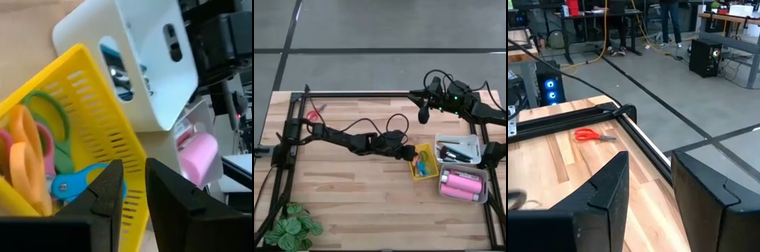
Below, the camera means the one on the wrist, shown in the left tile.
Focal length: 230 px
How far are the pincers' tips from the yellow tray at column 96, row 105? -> 3.9 inches
